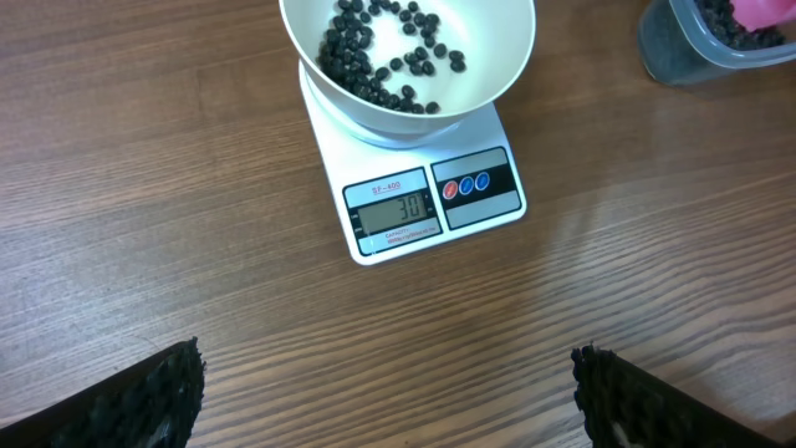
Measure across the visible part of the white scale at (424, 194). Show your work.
Actual span ≈ 15.0 cm
Opposite edges: (325, 167), (497, 116)
Span in pixels = √((497 − 325)² + (167 − 116)²) = 179 px
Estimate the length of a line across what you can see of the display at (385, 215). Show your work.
Actual span ≈ 5.2 cm
Opposite edges: (361, 222), (424, 204)
Span in pixels = √((424 − 361)² + (222 − 204)²) = 66 px
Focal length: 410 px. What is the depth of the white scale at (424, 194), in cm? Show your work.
Distance from the camera = focal length × actual span / span in pixels = 410 × 15.0 / 179 = 34.4 cm
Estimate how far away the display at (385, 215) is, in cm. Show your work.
Distance from the camera = focal length × actual span / span in pixels = 410 × 5.2 / 66 = 32.3 cm
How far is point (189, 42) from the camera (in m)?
0.330
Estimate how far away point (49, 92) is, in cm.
30.3
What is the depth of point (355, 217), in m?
0.305
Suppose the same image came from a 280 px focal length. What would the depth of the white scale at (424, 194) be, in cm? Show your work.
Distance from the camera = focal length × actual span / span in pixels = 280 × 15.0 / 179 = 23.5 cm
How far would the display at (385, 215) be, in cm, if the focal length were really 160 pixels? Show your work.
Distance from the camera = focal length × actual span / span in pixels = 160 × 5.2 / 66 = 12.6 cm
